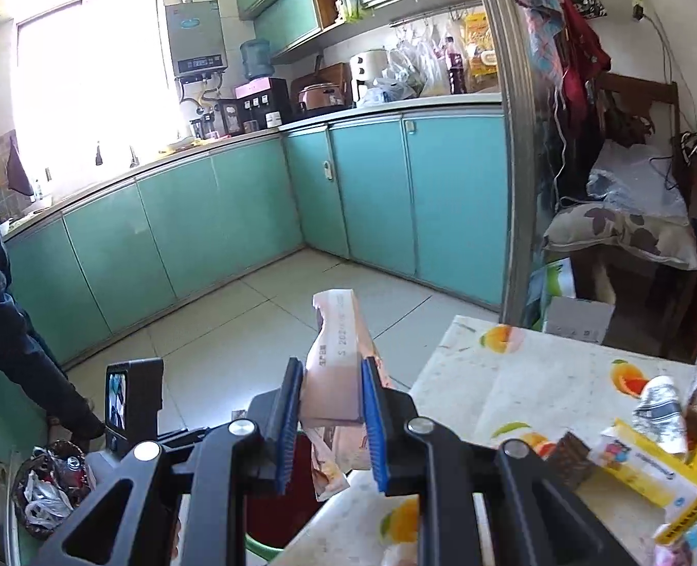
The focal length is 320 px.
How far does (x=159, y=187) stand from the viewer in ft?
4.168

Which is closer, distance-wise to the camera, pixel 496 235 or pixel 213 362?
pixel 496 235

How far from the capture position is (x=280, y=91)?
1723 millimetres

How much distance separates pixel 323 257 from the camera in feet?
5.831

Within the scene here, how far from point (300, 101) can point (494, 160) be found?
1.253 metres

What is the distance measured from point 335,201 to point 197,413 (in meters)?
1.126

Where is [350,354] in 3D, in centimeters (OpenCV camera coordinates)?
(0.1, 2.8, 12.1)

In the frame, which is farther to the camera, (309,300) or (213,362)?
(309,300)

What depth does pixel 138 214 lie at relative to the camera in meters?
1.237

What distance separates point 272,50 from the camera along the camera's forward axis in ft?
5.535

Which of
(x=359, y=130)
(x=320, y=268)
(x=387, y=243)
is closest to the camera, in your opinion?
(x=359, y=130)

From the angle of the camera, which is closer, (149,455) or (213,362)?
(149,455)

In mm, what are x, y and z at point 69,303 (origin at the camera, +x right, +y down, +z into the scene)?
(-1339, 95, 1085)

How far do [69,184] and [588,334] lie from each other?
233.5 cm

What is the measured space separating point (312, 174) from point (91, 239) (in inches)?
45.53

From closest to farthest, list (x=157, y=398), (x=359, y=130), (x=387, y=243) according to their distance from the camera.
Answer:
(x=157, y=398) → (x=359, y=130) → (x=387, y=243)

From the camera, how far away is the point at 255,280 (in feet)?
5.427

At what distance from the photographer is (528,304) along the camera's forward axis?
758mm

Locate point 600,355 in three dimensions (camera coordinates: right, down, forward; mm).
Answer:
(308, 87, 288)

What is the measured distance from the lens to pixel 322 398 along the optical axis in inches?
4.29

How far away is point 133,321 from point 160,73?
154.3cm

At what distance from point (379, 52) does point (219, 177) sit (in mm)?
999

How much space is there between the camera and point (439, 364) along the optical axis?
0.346 metres
